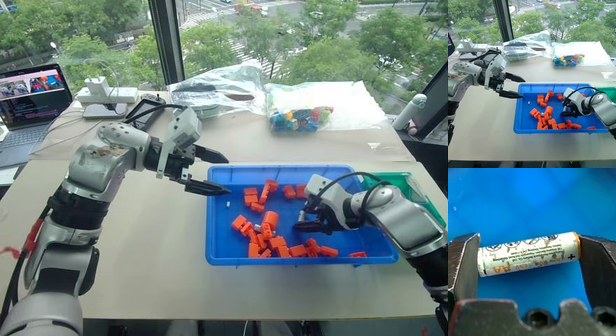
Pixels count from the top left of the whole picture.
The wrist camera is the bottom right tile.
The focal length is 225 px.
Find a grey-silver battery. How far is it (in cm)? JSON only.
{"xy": [528, 253], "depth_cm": 10.5}
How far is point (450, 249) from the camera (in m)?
0.087
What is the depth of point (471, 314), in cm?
5.6
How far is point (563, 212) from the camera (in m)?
0.117
